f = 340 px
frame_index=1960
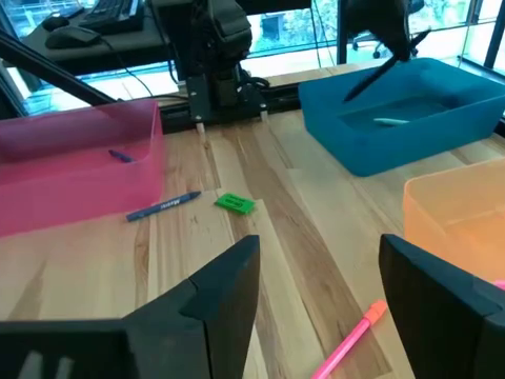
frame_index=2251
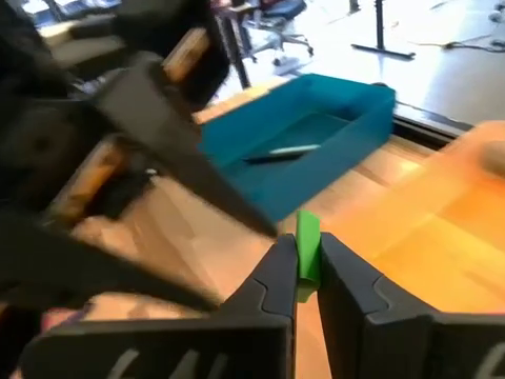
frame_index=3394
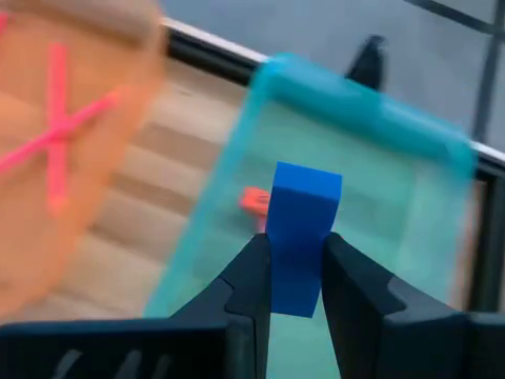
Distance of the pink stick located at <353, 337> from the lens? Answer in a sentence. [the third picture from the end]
The depth at the pink stick located at <353, 337> is 25.6 cm.
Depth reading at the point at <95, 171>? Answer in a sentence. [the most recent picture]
The range from the camera to the point at <95, 171> is 30.0 cm.
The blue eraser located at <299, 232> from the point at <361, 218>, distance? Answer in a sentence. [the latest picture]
distance from the blue eraser located at <299, 232> to the point at <361, 218> is roughly 22.9 cm
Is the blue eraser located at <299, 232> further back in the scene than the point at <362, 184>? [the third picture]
No.
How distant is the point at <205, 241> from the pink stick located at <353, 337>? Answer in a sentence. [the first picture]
Going straight from the pink stick located at <353, 337> to the point at <205, 241> covers 18.1 cm.
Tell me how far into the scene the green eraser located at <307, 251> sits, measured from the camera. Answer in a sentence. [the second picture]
The green eraser located at <307, 251> lies at roughly 9.4 cm from the camera.
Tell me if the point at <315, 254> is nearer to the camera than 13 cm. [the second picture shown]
Yes.
